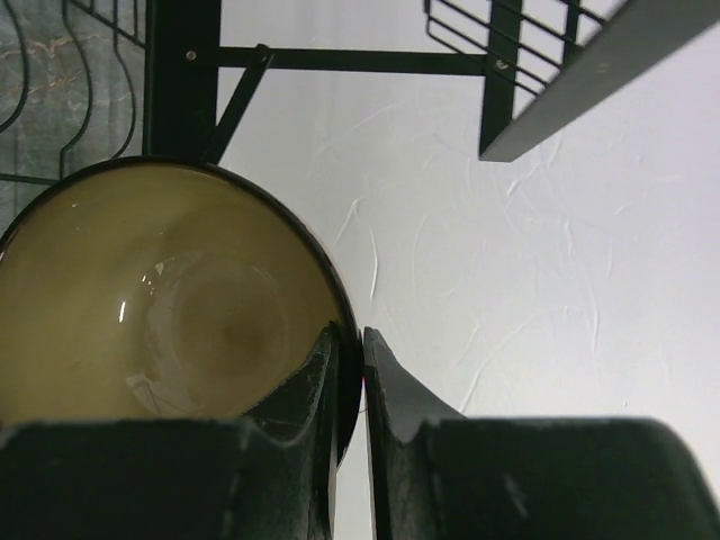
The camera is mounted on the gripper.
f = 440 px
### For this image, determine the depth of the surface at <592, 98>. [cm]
roughly 11.6 centimetres

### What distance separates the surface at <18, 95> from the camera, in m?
roughly 0.215 metres

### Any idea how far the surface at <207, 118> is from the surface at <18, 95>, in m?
roughly 0.094 metres

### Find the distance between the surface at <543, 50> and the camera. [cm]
roughly 40.6 centimetres

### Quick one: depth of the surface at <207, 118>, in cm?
roughly 27.1 centimetres

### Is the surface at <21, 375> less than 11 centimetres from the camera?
no

